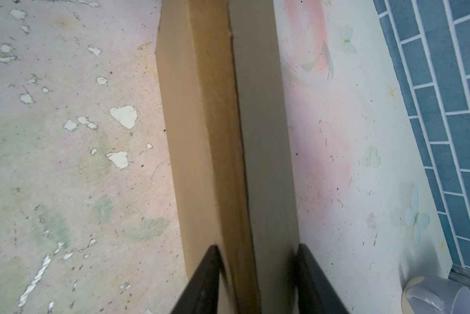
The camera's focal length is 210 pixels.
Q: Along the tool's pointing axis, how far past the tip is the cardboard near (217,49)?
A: 1.7 cm.
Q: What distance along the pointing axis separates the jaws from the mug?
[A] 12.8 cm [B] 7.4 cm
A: [A]
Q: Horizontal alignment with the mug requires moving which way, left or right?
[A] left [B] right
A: [B]
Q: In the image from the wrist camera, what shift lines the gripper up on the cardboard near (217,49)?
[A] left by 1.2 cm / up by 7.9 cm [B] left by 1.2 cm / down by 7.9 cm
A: [A]
